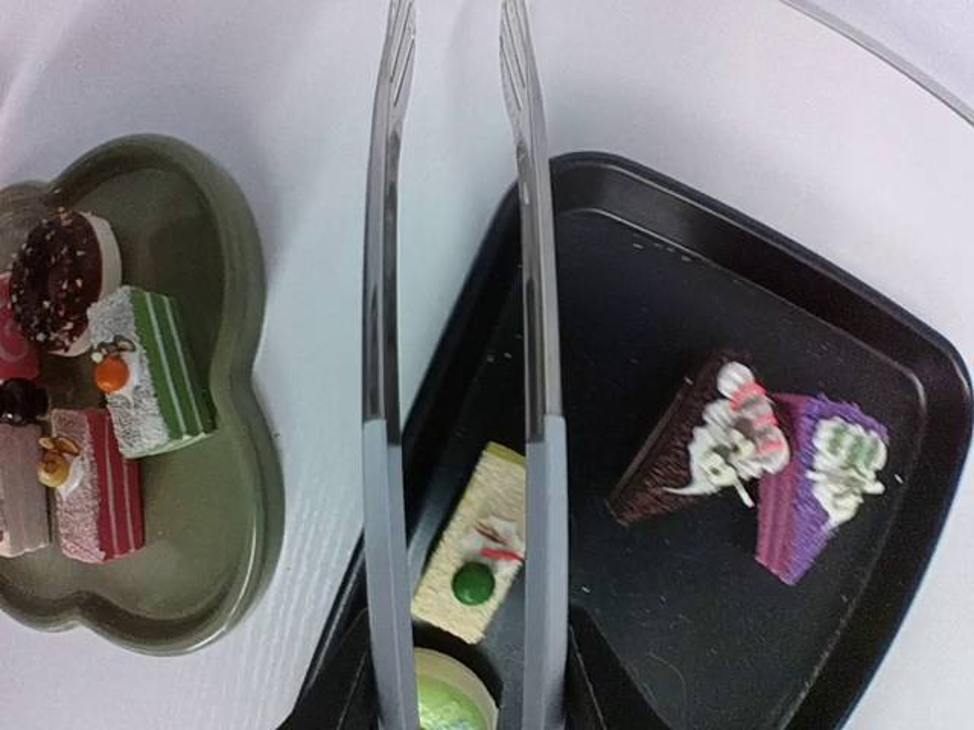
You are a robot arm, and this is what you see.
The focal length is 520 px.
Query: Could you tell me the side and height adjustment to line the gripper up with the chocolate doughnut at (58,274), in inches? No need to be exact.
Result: left: 7; up: 2
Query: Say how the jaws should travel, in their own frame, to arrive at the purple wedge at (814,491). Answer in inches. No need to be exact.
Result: right: 5; down: 1; forward: 2
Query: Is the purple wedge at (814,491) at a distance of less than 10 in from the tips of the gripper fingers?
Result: Yep
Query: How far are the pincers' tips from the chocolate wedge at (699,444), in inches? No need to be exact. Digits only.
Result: 4
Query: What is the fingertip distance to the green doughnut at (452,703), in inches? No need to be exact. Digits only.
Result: 4
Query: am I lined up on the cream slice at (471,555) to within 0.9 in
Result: Nope
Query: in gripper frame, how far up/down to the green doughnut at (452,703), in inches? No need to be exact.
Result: down: 4
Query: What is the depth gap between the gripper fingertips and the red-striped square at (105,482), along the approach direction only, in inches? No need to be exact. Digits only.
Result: 3
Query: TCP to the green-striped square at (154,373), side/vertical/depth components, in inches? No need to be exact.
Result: left: 5; up: 0; forward: 4
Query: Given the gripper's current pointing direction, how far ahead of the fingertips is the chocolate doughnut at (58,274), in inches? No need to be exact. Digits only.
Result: 5
